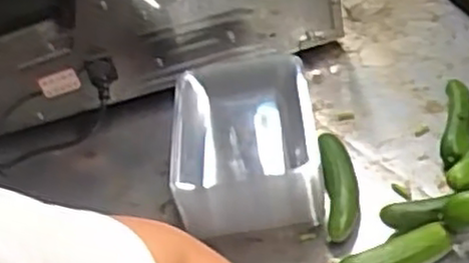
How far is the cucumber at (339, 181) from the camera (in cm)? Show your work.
Endpoints: (332, 133), (342, 245)
Physical span ≈ 10.9 cm
Apparent span = sqrt((342 - 332)^2 + (245 - 133)^2) = 112 px
Focal length ≈ 740 px
Depth = focal length * physical span / apparent span = 740 * 10.9 / 112 = 72.0 cm
